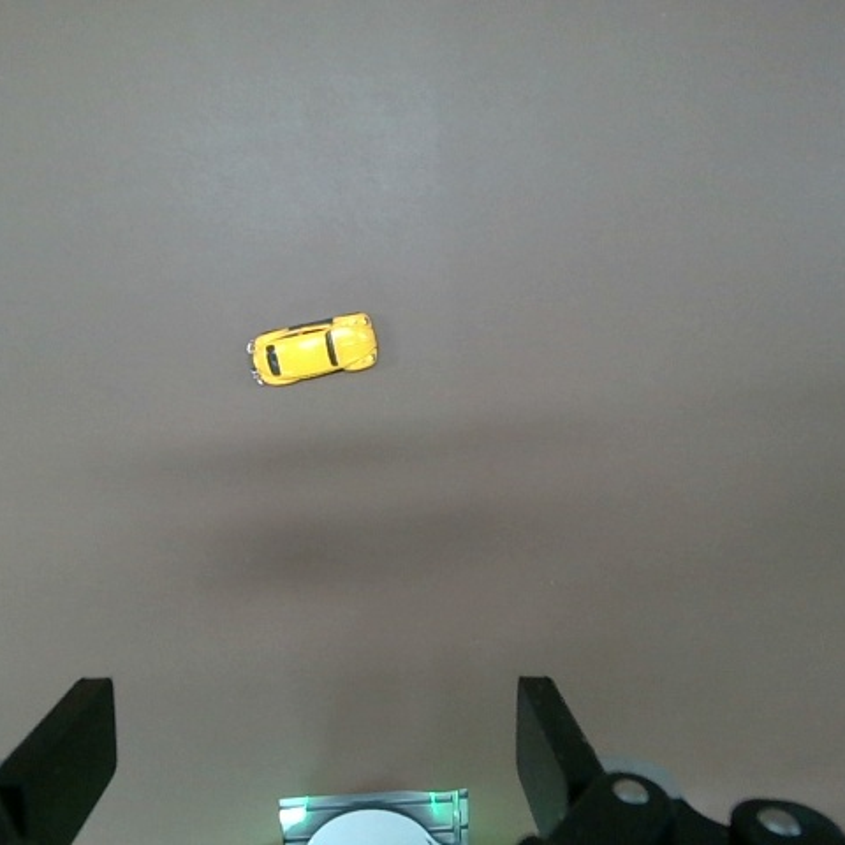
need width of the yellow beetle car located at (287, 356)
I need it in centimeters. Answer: Maybe 4.5 cm.
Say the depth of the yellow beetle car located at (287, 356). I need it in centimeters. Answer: Approximately 56.9 cm.
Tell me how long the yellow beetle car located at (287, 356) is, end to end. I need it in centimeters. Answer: Approximately 10.8 cm.
